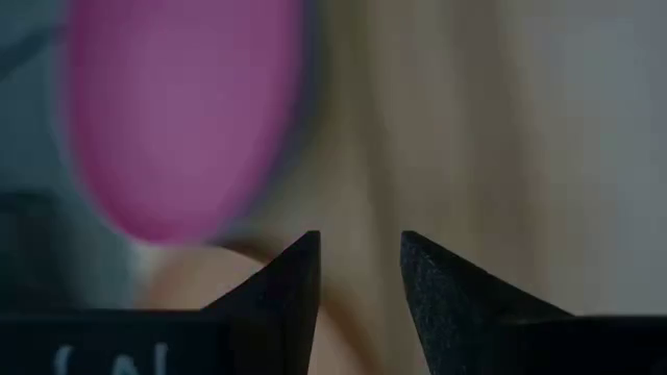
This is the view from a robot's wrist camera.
Q: Camera distance of the magenta plate seen at (178, 115)?
A: 8.1 in.
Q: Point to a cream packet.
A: I'd need a view that shows the cream packet, and this one doesn't.
